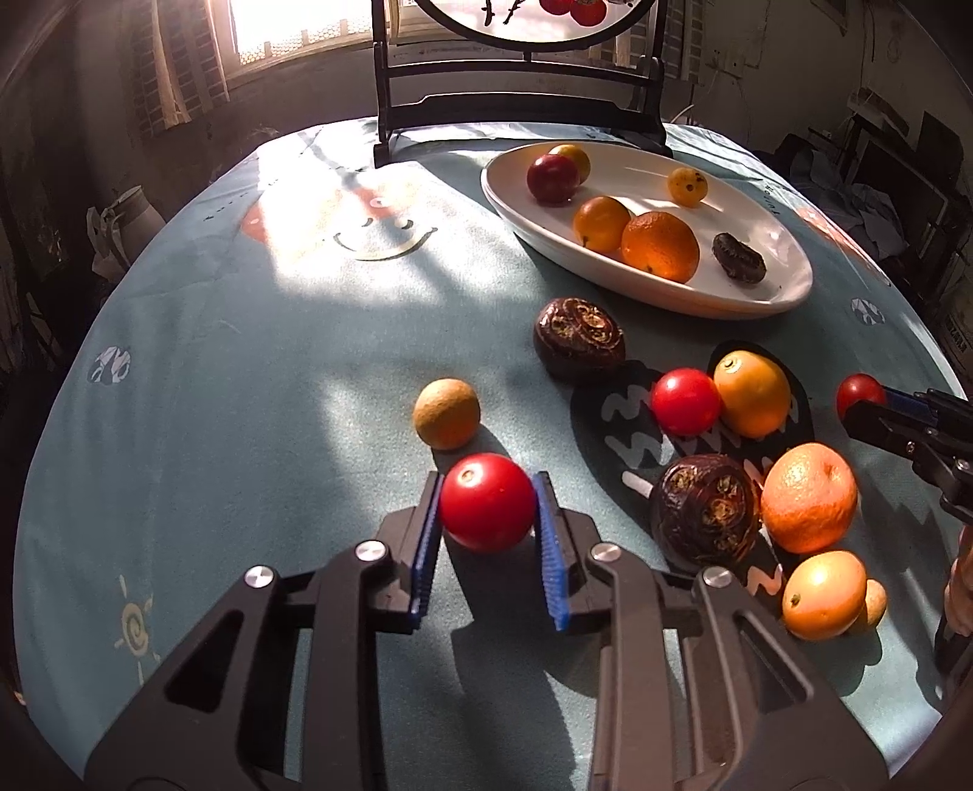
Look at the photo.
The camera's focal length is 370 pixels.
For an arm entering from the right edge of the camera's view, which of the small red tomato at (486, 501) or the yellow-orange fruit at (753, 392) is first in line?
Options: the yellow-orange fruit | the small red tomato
the yellow-orange fruit
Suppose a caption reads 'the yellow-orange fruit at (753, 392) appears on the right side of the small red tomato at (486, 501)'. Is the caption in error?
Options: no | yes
no
